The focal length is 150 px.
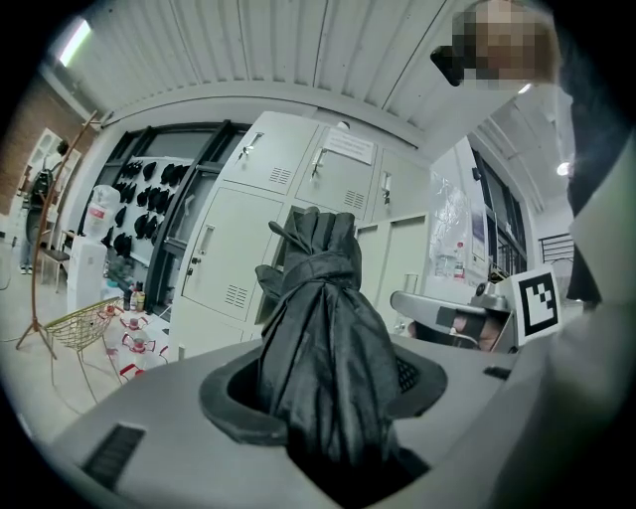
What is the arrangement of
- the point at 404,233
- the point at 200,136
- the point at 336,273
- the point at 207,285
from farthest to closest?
1. the point at 200,136
2. the point at 207,285
3. the point at 404,233
4. the point at 336,273

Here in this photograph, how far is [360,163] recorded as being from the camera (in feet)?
1.836

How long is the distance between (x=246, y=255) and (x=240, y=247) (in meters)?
0.037

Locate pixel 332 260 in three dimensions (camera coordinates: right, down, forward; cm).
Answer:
(0.9, 0.4, 10.1)

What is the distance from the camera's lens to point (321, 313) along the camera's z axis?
0.263 ft

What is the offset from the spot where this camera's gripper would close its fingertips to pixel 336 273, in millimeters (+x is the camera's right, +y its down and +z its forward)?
(3, -41, -12)

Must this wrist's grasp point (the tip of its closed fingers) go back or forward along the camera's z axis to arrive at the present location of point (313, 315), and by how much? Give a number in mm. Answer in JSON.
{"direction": "back", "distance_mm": 30}

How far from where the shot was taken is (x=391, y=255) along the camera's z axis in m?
0.377

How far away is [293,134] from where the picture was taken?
0.540 metres

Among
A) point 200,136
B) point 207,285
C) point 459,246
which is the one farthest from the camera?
point 200,136

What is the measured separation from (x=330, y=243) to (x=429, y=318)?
0.417ft

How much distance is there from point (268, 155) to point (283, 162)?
0.237 ft

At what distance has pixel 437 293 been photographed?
0.546 m

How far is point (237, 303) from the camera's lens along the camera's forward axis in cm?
43.1

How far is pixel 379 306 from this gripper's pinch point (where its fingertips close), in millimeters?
299

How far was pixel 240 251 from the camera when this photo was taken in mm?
454

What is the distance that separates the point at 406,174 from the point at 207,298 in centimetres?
94.8

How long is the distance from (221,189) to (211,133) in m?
1.801

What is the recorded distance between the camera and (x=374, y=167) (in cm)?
56.6

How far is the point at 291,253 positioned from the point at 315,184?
483mm

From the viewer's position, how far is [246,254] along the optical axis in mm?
455

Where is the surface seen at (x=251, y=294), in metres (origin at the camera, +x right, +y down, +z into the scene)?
(-0.213, 0.126, 0.441)

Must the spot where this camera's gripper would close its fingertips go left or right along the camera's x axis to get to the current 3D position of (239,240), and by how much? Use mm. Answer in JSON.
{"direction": "left", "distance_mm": 270}

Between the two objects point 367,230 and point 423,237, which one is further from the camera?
point 367,230

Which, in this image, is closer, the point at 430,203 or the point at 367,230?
the point at 367,230

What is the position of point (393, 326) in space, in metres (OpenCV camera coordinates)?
(0.171, 0.167, 0.310)

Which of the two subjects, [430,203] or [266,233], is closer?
[266,233]
